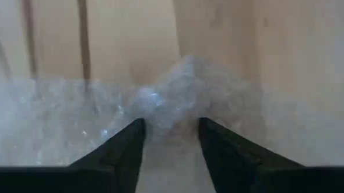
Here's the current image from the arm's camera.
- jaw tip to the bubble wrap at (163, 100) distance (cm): 1.9
